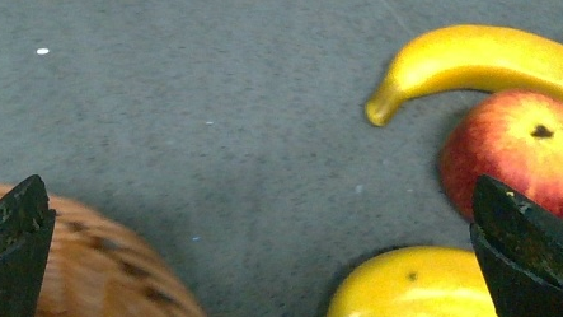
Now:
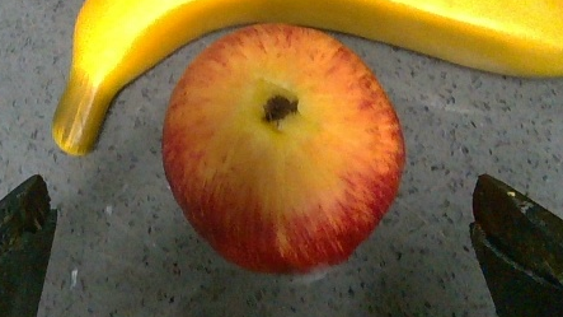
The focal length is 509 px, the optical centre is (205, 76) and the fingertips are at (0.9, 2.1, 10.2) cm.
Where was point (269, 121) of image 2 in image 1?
[536, 136]
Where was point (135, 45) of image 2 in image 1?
[434, 77]
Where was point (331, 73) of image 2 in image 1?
out of view
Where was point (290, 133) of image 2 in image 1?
[547, 145]
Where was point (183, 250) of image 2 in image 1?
[427, 199]
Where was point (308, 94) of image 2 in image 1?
[560, 131]
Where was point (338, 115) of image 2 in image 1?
out of view
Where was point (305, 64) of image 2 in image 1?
[562, 116]
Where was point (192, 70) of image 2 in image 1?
[497, 97]
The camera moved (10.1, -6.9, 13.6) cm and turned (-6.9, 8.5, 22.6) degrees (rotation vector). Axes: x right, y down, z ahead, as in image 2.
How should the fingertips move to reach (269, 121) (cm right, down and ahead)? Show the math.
In image 1: (536, 136)
Lens distortion: small
Corrected for the turn = (536, 136) rotated by (6.9, -8.5, -22.6) degrees = (427, -34)
Parallax in x = 427 - 269 = 158 px
Pixels from centre = 427 - 205 = 222 px
Depth = (focal length · move right - pixels from centre · move ahead) / parallax = (509 · 10.1 - 222 · 13.6) / 158 = (5140.9 - 3019.2) / 158 = 2121.7 / 158 = 13.4 cm
Right of the camera = (x - centre x) · depth / focal length = (269 - 205) · 13.4 / 509 = 1.7 cm
Down from the camera = (y - centre y) · depth / focal length = (121 - 76) · 13.4 / 509 = 1.2 cm
Offset = (right, down, depth) - fingertips = (1.7, 1.2, 13.4) - (0.9, 2.1, 10.2) = (0.8, -0.9, 3.2) cm
If I closed now, would that point be between the fingertips? no
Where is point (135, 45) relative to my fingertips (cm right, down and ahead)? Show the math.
In image 1: (434, 77)
Lens distortion: small
Corrected for the turn = (434, 77) rotated by (6.9, -8.5, -22.6) degrees = (325, -53)
Parallax in x = 325 - 135 = 190 px
Pixels from centre = 325 - 205 = 120 px
Depth = (focal length · move right - pixels from centre · move ahead) / parallax = (509 · 10.1 - 120 · 13.6) / 190 = (5140.9 - 1632) / 190 = 3508.9 / 190 = 18.5 cm
Right of the camera = (x - centre x) · depth / focal length = (135 - 205) · 18.5 / 509 = -2.5 cm
Down from the camera = (y - centre y) · depth / focal length = (45 - 76) · 18.5 / 509 = -1.1 cm
Offset = (right, down, depth) - fingertips = (-2.5, -1.1, 18.5) - (0.9, 2.1, 10.2) = (-3.4, -3.2, 8.3) cm
If I closed now, would that point be between the fingertips? no
